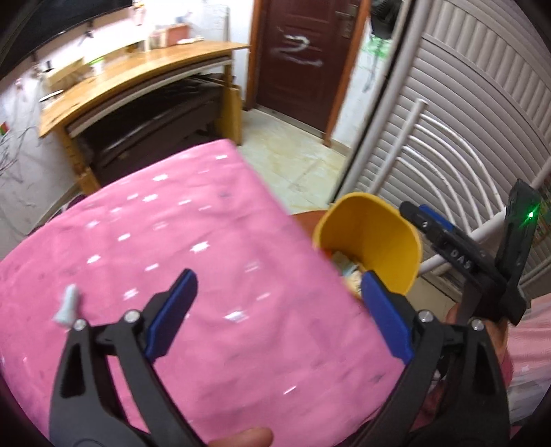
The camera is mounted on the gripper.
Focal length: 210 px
Operator: depth of the spot at (x=345, y=209)
No need to be exact.
Robot: About 44 centimetres.
Operator: Find the distance between the spot at (x=195, y=388) and the spot at (x=310, y=36). No need to be exact.
Robot: About 177 centimetres.
Operator: Depth estimate for the spot at (x=322, y=356), please. No need to be exact.
Robot: About 15 centimetres.
Operator: Does the spot at (x=195, y=388) fall at a range of less than 30 centimetres from the camera?
Robot: Yes.
Operator: How distant is the spot at (x=322, y=356) from the spot at (x=296, y=255)? No need to be exact.
Robot: About 10 centimetres.
Operator: Let me know the depth of the spot at (x=310, y=36). No need to be exact.
Robot: About 110 centimetres.
Operator: What's the depth to the spot at (x=107, y=297)? No need to be exact.
Robot: About 15 centimetres.
